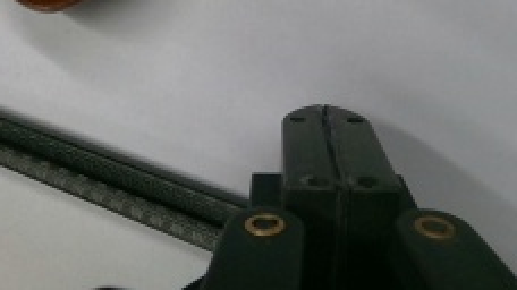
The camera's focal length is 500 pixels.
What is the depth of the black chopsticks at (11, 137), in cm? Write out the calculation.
True span ≈ 1.1 cm
Edge pixels: (2, 163), (18, 119)
Apparent span = √((18 − 2)² + (163 − 119)²) = 47 px
Distance from the camera = focal length × true span / apparent span = 500 × 1.1 / 47 = 11.7 cm
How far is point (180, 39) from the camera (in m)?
0.121
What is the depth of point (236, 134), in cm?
11.3
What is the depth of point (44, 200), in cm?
11.2
